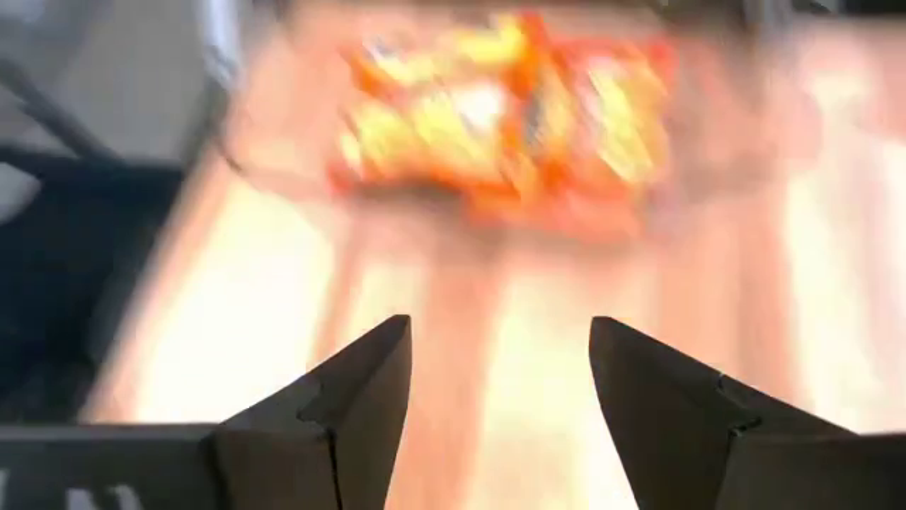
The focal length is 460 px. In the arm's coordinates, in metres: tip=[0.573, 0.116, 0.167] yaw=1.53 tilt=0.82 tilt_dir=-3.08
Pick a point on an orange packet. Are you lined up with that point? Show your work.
Orange packet: pixel (504, 121)
Where the gripper would land if lowered vertically: (518, 416)
Offset right in the picture ≈ 0.000 m
Offset up in the picture ≈ 0.141 m
Picture right, in the arm's axes = (cos(yaw), sin(yaw)) = (cos(1.53), sin(1.53)) = (0.041, 0.999)
Picture up, in the arm's axes = (-sin(yaw), cos(yaw)) = (-0.999, 0.041)
Move = offset right × picture right + offset up × picture up = 0.000 × (0.041, 0.999) + 0.141 × (-0.999, 0.041) = (-0.141, 0.006) m
New position = tip + move = (0.573, 0.116) + (-0.141, 0.006) = (0.432, 0.122) m
Length of the move = √((-0.141)² + 0.006²) = 0.141 m
Lined up (within 0.02 m)? 0.141 ≥ 0.02, so no
